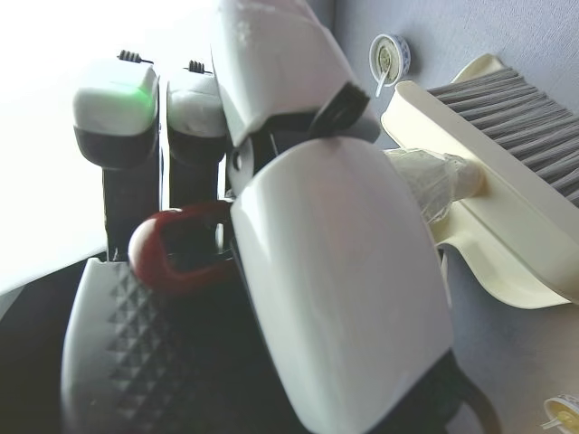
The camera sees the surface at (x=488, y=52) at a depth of 18.3 cm.
